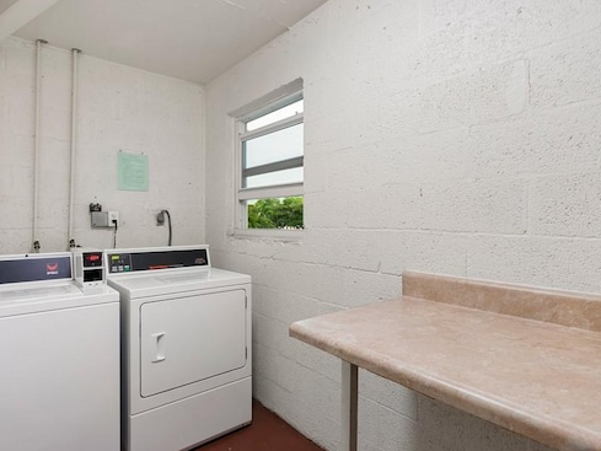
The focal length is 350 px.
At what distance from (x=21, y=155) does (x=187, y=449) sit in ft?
6.89

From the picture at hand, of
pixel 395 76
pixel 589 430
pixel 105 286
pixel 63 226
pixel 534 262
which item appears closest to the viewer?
pixel 589 430

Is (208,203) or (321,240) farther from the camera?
(208,203)

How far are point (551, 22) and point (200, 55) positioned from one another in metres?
2.15

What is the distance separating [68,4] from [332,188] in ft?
5.79

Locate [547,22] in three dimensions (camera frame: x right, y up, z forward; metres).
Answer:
(0.82, 0.67, 1.16)

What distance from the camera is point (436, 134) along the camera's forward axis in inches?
57.2

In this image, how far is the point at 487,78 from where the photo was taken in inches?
51.5

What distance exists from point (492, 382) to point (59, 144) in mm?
2833

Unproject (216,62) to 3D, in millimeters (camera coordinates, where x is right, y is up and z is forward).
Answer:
(-621, 1214, 2653)

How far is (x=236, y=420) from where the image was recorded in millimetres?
2130

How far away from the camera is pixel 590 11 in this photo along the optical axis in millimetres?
1077

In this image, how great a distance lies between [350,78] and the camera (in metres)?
1.80

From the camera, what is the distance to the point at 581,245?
109 cm

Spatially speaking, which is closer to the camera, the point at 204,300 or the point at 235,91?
the point at 204,300

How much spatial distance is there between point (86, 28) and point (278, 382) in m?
2.52

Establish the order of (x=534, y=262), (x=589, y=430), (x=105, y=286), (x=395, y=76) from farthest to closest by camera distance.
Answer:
(x=105, y=286)
(x=395, y=76)
(x=534, y=262)
(x=589, y=430)

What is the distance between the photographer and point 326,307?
1.94m

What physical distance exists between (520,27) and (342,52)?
854mm

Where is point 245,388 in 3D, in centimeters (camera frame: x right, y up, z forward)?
(-34, -101, 218)

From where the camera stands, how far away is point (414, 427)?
1.49 meters

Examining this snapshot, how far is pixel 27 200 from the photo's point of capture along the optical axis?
2.35 meters

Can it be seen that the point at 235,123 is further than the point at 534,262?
Yes
